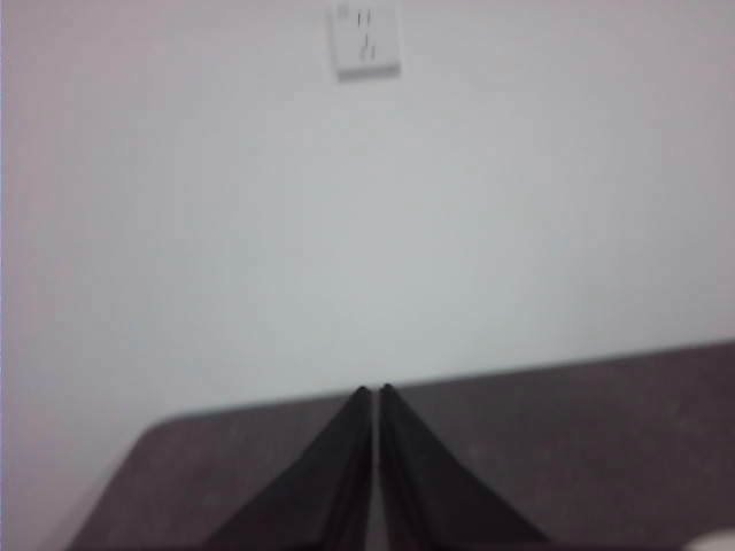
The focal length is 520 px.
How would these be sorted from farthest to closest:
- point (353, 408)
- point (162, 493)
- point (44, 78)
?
point (44, 78) > point (162, 493) > point (353, 408)

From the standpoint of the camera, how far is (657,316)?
2.671 ft

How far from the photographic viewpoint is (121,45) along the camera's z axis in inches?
25.88

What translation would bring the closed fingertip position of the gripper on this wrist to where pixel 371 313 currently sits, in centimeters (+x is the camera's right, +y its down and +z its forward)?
(-0.8, 2.6, 63.9)

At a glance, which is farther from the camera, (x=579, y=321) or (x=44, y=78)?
(x=579, y=321)

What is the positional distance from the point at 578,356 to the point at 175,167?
651 millimetres

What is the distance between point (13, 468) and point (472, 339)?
0.692 metres

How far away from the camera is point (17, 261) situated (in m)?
0.694

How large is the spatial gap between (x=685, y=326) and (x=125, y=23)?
906mm

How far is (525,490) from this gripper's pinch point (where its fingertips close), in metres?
0.493

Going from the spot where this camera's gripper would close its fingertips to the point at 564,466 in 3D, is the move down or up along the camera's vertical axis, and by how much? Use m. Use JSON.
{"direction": "down", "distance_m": 0.182}

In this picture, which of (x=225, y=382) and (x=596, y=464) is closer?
(x=596, y=464)

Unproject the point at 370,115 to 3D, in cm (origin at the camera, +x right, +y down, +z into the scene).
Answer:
(-0.8, -21.9, 70.8)

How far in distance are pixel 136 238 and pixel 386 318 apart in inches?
14.25

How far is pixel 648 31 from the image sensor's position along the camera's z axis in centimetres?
72.8

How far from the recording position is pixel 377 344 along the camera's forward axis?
0.773m

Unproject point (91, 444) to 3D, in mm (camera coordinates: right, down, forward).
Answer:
(-410, 243, 755)

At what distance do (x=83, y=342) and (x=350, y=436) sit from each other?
74.8 cm

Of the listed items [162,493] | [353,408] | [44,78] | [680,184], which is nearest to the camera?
[353,408]

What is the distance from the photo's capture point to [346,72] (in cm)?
69.5

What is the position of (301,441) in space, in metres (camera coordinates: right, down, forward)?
(-0.097, 0.214, 0.675)

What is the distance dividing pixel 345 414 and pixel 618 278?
30.81 inches

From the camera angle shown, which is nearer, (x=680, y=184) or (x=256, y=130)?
(x=256, y=130)

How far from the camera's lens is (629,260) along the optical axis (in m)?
0.789

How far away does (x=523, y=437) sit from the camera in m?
0.640

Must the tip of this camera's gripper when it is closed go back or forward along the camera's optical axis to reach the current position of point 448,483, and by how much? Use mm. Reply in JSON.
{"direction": "back", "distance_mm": 44}

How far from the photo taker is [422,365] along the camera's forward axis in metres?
0.788
